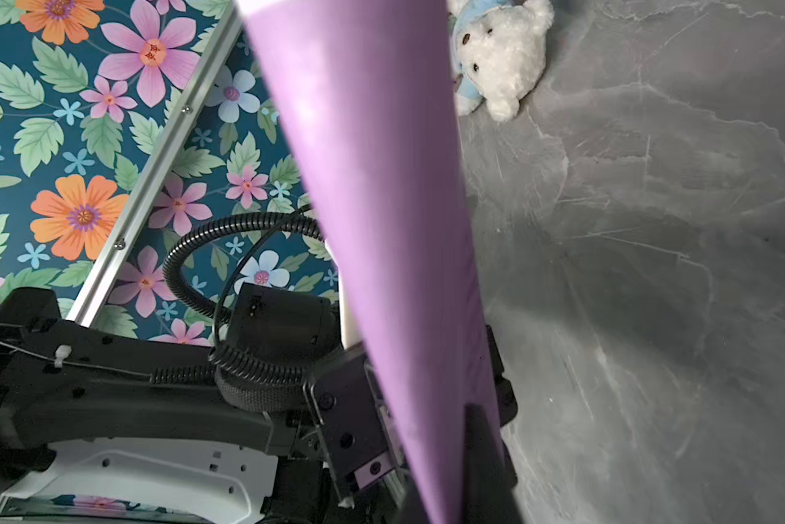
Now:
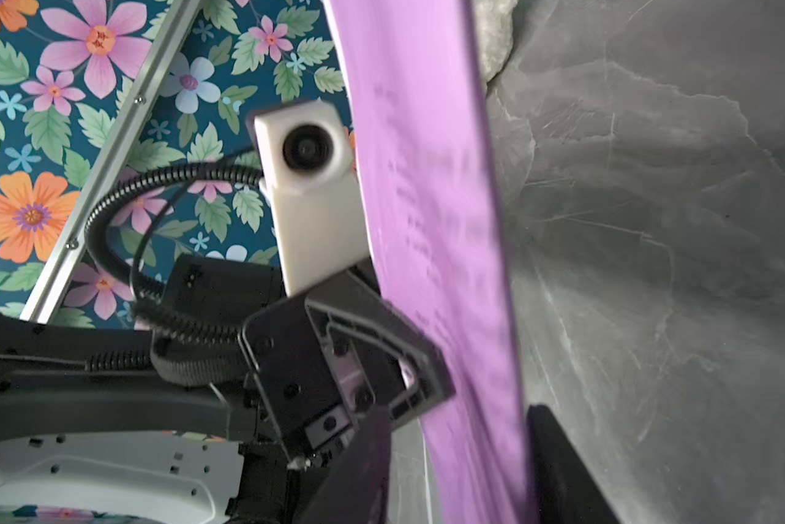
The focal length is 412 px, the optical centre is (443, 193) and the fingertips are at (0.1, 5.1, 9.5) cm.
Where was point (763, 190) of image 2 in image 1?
out of view
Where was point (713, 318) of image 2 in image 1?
[753, 339]
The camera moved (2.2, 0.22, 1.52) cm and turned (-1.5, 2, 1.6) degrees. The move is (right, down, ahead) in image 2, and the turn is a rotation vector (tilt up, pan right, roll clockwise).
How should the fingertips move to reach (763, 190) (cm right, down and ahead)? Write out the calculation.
Same point in image 1: out of view, so can't triangulate
Depth by eye ≈ 25.1 cm
Right of the camera = (x - centre x) × depth / focal length = (763 - 443) × 25.1 / 412 = 19.5 cm
Down from the camera = (y - centre y) × depth / focal length = (190 - 193) × 25.1 / 412 = -0.2 cm
Offset = (right, down, depth) - fingertips = (19.5, -0.2, 25.1) - (0.1, 5.1, 9.5) = (19.4, -5.3, 15.6) cm
Between the fingers? no
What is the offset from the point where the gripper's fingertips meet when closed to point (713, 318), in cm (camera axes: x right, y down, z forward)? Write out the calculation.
Same point in image 1: (753, 339)
Lens distortion: small
Corrected for the turn = (753, 339) rotated by (1.5, -2, -1.6) degrees = (732, 315)
Disparity in x = 732 - 713 = 19 px
Pixels from centre = 732 - 443 = 289 px
Depth = (focal length × move right - pixels from centre × move ahead) / disparity = (412 × 2.2 - 289 × 1.52) / 19 = (906.4 - 439.28) / 19 = 467.12 / 19 = 24.6 cm
Right of the camera ≈ 16.1 cm
Down from the camera ≈ 7.1 cm
Offset = (right, down, depth) - fingertips = (16.1, 7.1, 24.6) - (0.1, 5.1, 9.5) = (16.0, 2.0, 15.1) cm
Between the fingers? no
